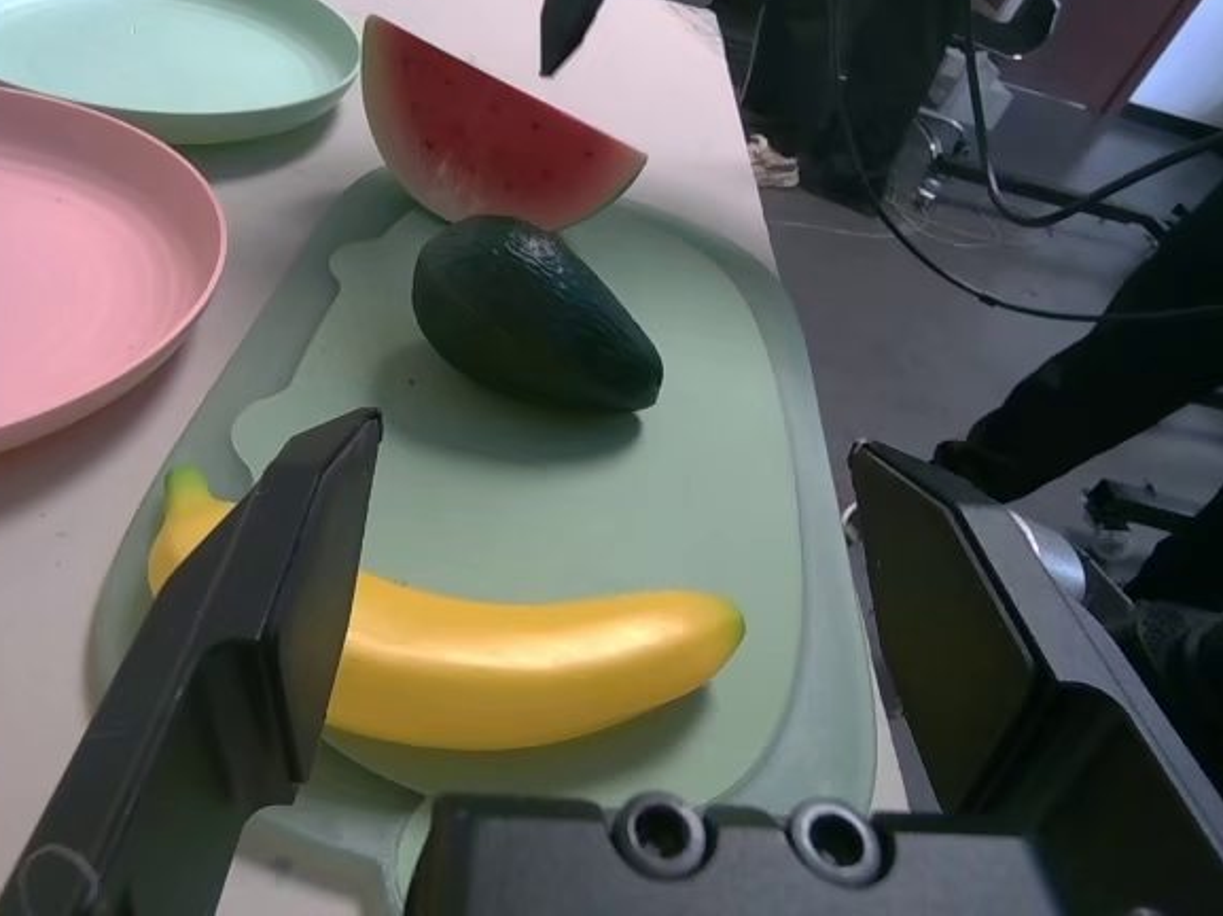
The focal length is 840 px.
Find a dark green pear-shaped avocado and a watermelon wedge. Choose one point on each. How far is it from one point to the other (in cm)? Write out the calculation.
Dark green pear-shaped avocado: pixel (516, 312), depth ≈ 26.5 cm
Watermelon wedge: pixel (473, 147), depth ≈ 32.2 cm
Difference across the image ≈ 7.3 cm
Depth difference = 32.2 - 26.5 = 5.7 cm
Distance = sqrt(difference across the image^2 + depth difference^2) = sqrt(7.3^2 + 5.7^2) = 9.3 cm
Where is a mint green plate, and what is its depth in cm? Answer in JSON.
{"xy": [196, 47], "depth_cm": 42.1}
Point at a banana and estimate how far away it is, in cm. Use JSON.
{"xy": [450, 673], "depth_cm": 18.2}
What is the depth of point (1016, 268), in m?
2.07
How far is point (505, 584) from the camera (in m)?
0.24
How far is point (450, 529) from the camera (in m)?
0.25
